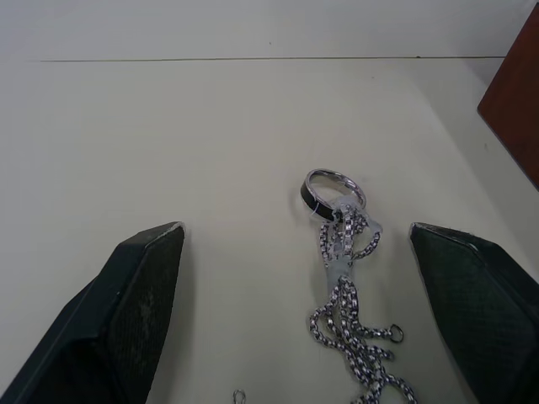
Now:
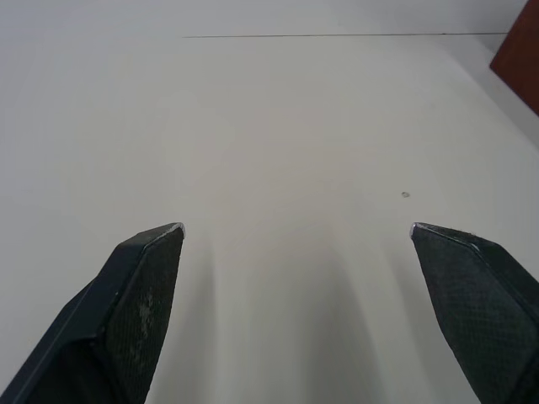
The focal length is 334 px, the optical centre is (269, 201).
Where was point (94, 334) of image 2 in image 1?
on the gripper
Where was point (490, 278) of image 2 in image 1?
on the gripper
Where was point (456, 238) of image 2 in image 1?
on the gripper
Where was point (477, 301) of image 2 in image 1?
on the gripper
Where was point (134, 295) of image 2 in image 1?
on the gripper
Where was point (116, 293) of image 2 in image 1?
on the gripper
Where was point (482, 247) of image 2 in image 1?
on the gripper
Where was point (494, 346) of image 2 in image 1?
on the gripper
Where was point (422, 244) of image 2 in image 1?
on the gripper
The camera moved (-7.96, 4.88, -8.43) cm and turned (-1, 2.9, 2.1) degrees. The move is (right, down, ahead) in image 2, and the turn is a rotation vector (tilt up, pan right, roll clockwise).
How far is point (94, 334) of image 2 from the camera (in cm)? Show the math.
In image 1: it moves with the camera, so can't triangulate
Depth ≈ 5.4 cm
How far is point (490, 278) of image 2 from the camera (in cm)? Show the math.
In image 1: it moves with the camera, so can't triangulate
Depth ≈ 6.5 cm
